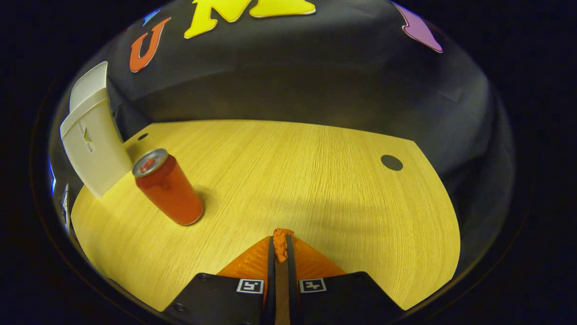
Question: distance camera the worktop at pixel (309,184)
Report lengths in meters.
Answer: 0.249 meters

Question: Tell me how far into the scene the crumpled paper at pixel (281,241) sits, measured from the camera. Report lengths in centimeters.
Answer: 11.5 centimeters

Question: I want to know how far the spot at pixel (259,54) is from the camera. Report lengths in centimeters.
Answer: 27.6 centimeters

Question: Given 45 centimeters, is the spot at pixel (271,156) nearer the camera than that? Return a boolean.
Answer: True

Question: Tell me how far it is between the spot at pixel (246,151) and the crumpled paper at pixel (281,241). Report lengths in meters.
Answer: 0.248 meters

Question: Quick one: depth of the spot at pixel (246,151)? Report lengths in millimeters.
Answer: 325 millimeters

